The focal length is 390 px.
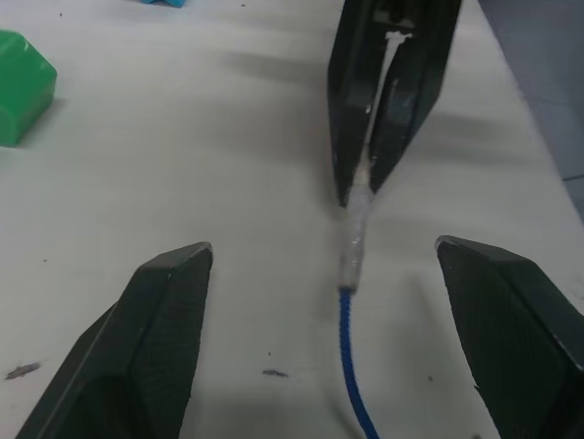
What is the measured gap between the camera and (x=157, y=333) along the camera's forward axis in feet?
0.21

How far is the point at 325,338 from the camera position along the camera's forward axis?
101mm

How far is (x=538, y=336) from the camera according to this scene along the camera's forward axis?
6.2 cm

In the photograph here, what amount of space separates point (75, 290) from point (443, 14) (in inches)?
5.22

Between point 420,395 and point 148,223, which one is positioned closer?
point 420,395

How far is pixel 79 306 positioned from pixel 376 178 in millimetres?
89

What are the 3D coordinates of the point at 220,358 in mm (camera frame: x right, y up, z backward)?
(-18, -35, -97)

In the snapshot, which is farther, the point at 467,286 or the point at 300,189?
the point at 300,189

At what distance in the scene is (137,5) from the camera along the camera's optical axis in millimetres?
205

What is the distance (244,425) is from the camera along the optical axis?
88 mm

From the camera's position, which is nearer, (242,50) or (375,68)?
(375,68)

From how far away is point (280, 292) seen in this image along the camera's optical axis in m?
0.11

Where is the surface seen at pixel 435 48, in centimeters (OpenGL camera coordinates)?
(4.2, 5.0, -11.1)

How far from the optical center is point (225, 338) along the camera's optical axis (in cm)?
10.0

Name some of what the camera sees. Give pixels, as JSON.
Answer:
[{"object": "lace", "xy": [356, 234]}]

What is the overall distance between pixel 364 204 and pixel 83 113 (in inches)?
4.53

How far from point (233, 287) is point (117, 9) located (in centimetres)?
17.8

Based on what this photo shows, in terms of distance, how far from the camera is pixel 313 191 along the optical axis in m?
0.13
